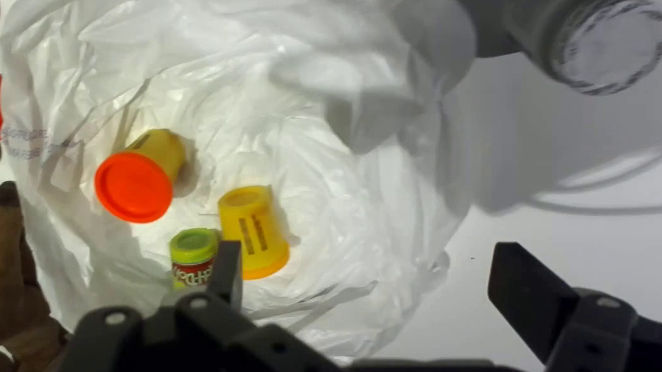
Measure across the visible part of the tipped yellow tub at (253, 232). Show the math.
Real span ≈ 6.8 cm
Opposite edges: (238, 187), (267, 276)
Span in pixels = √((267 − 238)² + (276 − 187)²) = 94 px
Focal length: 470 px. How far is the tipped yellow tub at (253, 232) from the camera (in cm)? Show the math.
Distance from the camera = focal length × real span / span in pixels = 470 × 6.8 / 94 = 34.0 cm
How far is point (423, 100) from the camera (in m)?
0.26
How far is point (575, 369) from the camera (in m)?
0.09
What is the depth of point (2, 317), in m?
0.36
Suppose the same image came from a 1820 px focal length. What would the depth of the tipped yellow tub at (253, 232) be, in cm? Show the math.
Distance from the camera = focal length × real span / span in pixels = 1820 × 6.8 / 94 = 131.7 cm
